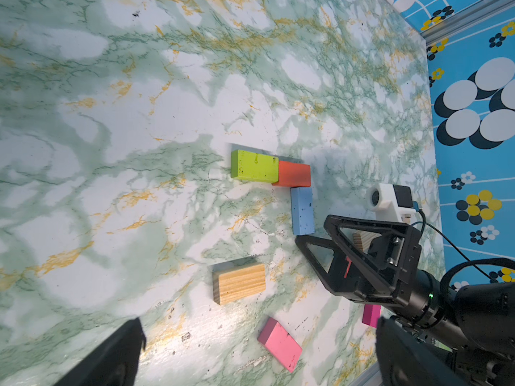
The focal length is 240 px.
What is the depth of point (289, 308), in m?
0.321
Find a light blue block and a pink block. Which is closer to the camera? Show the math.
Light blue block: at (302, 211), depth ≈ 32.8 cm
Pink block: at (280, 348), depth ≈ 28.9 cm
Depths: 28.9 < 32.8
Closer to the camera: pink block
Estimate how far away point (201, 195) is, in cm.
25.7
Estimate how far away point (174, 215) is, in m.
0.239
